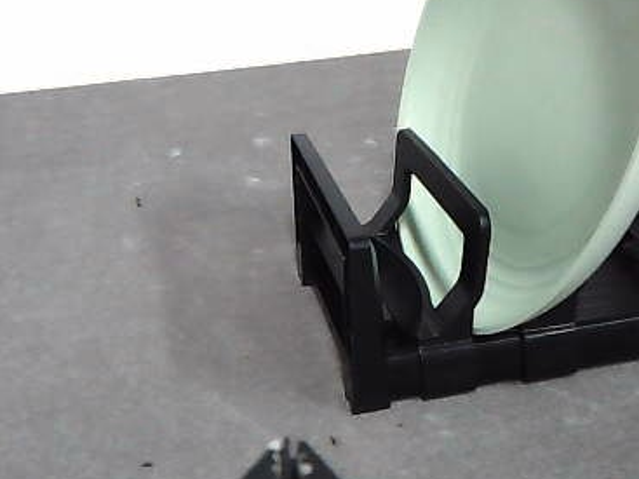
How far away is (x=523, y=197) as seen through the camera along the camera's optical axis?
340 millimetres

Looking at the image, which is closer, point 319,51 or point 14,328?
point 14,328

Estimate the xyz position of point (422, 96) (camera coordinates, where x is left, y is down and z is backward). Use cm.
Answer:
(-5.1, -7.1, -40.5)

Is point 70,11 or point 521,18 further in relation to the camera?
point 70,11

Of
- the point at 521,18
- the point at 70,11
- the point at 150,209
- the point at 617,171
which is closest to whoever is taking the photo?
the point at 617,171

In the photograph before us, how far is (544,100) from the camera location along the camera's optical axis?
338 mm

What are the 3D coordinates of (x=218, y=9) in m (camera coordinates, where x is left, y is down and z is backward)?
(0.089, -0.200, -0.712)

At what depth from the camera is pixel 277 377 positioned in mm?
334

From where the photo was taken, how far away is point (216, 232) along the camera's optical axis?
454 millimetres

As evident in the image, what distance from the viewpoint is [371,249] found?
28.3 cm

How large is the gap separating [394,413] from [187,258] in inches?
6.51

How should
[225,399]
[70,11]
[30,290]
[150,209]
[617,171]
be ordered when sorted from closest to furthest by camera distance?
[617,171] → [225,399] → [30,290] → [150,209] → [70,11]

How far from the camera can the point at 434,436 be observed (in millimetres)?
300

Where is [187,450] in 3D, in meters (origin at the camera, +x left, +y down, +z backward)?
(0.051, 0.081, -0.296)

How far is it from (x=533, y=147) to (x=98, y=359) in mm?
210

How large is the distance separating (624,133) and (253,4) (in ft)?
1.635

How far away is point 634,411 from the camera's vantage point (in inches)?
12.13

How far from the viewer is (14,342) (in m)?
0.361

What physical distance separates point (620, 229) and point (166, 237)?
26.3cm

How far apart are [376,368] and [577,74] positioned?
5.46 inches

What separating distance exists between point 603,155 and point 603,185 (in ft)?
0.046

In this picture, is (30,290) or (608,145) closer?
(608,145)

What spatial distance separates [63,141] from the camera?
0.587 metres
